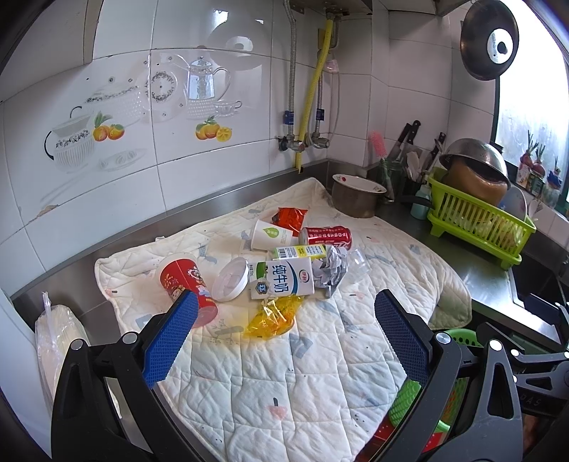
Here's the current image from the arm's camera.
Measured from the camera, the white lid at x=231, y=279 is 38.6 cm away.
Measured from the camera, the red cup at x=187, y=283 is 32.2 cm away.
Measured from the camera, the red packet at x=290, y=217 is 58.3 cm away.
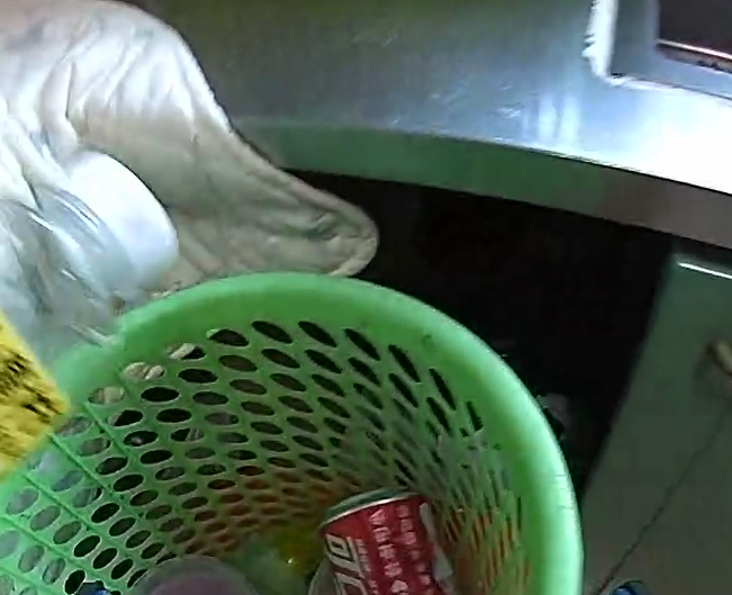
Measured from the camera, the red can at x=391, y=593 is 32.8 cm away.
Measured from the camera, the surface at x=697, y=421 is 37.3 cm away.
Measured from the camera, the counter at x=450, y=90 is 31.3 cm away.
